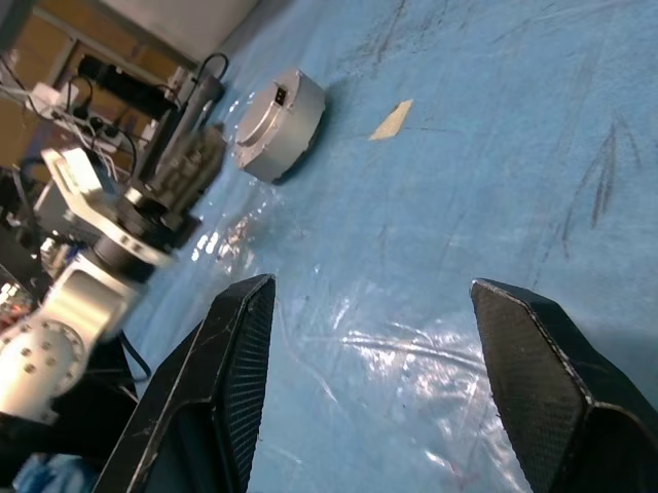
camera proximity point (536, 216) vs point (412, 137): point (536, 216)
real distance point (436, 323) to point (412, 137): 4.1 inches
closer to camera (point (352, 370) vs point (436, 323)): point (436, 323)
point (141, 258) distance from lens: 11.5 inches
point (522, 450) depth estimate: 3.1 inches
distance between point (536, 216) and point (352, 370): 3.7 inches
